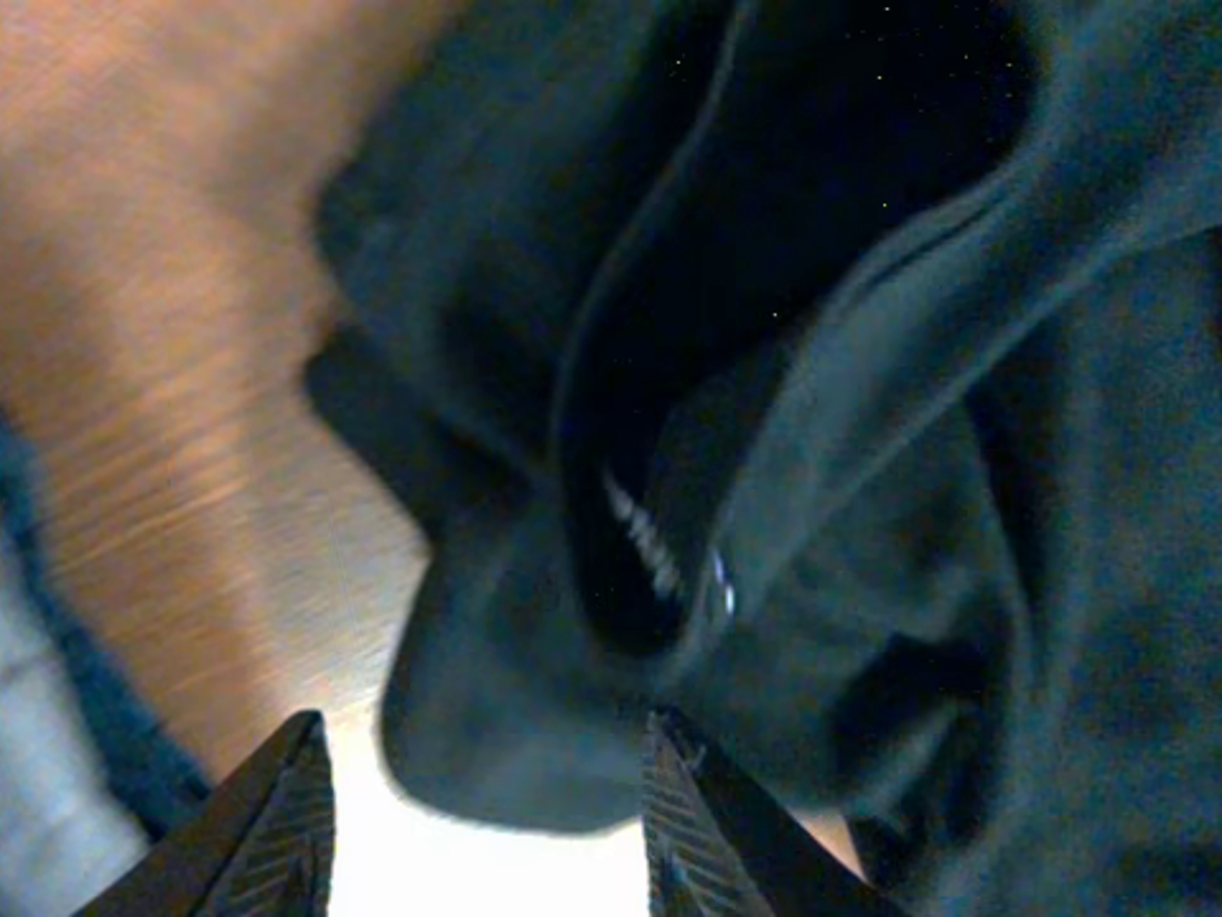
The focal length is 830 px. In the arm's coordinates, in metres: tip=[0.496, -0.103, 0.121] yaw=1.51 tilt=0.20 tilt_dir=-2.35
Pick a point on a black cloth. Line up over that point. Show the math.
Black cloth: at (810, 378)
Where the gripper would land: (544, 514)
Offset right in the image: about 0.044 m
Offset up in the image: about 0.032 m
Image right, in the arm's axes = (cos(yaw), sin(yaw)) = (cos(1.51), sin(1.51)) = (0.061, 0.998)
Image up, in the arm's axes = (-sin(yaw), cos(yaw)) = (-0.998, 0.061)
Move = offset right * image right + offset up * image up = 0.044 * (0.061, 0.998) + 0.032 * (-0.998, 0.061) = (-0.029, 0.046) m
Goal = tip + move = (0.496, -0.103) + (-0.029, 0.046) = (0.467, -0.057) m
Length of the move = sqrt((-0.029)^2 + 0.046^2) = 0.054 m
Lined up already (within 0.02 m)? 0.054 >= 0.02, so no
